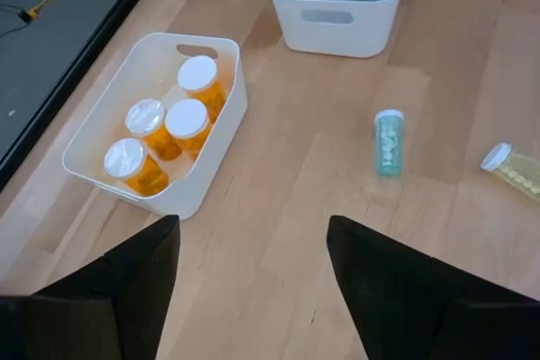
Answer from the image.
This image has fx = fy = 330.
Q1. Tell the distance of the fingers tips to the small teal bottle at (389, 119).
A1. Distance is 28.5 centimetres.

